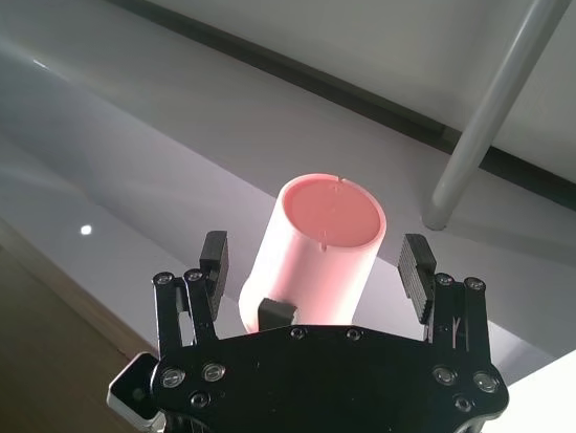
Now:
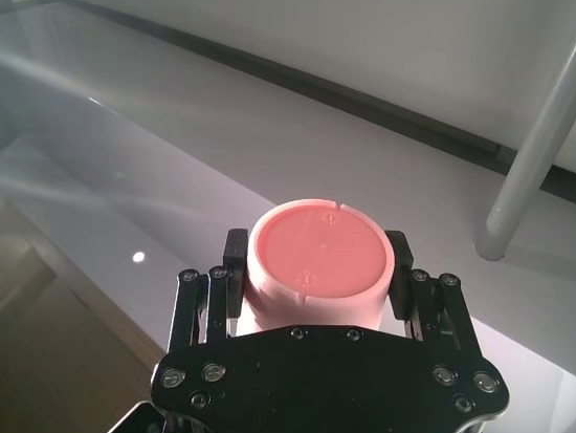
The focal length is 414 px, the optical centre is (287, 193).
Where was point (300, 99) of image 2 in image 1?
[259, 74]
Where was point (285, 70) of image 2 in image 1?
[245, 44]
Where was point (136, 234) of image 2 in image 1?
[89, 206]
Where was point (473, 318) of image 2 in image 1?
hidden
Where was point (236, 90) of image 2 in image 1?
[195, 62]
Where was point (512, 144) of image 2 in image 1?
[456, 125]
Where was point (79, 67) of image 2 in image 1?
[24, 30]
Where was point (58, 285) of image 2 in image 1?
[5, 259]
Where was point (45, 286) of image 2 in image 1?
out of view
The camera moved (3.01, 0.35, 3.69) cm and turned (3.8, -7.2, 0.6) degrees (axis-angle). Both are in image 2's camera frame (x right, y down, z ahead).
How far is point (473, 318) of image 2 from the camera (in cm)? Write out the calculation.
Same point in image 1: hidden, so can't triangulate
Estimated depth: about 61.3 cm
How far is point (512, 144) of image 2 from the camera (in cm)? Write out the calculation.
Same point in image 1: (456, 125)
Lens distortion: small
Without the rotation = (456, 125) rotated by (-3.8, 7.2, -0.6) degrees = (518, 147)
Shift in x = 518 - 512 = 6 px, too small to triangulate
Estimated depth: about 81.7 cm
